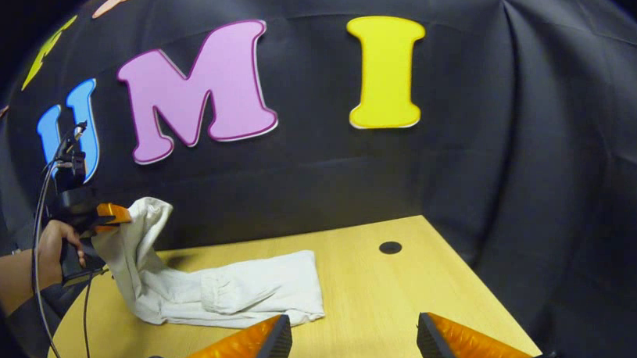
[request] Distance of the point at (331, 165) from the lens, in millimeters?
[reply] 578 mm from the camera.
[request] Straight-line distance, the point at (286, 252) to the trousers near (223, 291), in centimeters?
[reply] Looks like 20.0 cm.
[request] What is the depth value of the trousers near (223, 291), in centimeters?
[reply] 44.6 cm, roughly.
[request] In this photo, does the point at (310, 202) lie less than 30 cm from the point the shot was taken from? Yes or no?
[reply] no
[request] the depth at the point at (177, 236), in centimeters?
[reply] Its depth is about 63.5 cm.
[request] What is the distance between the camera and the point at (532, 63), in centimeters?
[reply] Looks like 40.0 cm.
